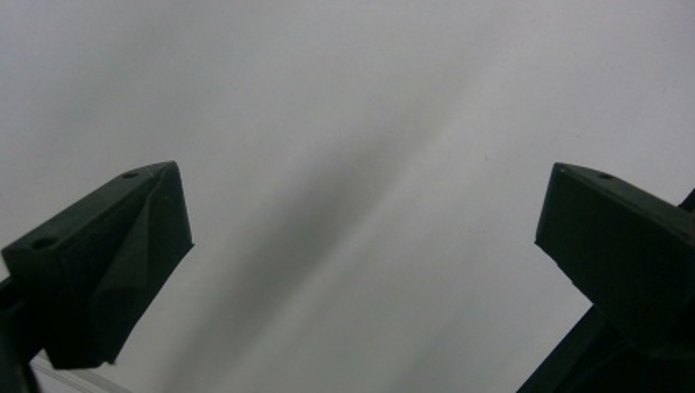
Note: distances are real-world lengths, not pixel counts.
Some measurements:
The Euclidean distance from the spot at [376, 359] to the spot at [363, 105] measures 11.7 centimetres.
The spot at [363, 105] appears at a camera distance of 14.6 centimetres.
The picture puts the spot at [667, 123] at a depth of 17.0 centimetres.
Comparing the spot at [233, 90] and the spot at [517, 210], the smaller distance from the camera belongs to the spot at [233, 90].
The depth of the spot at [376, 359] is 16.9 centimetres.
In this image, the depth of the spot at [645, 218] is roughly 6.5 centimetres.
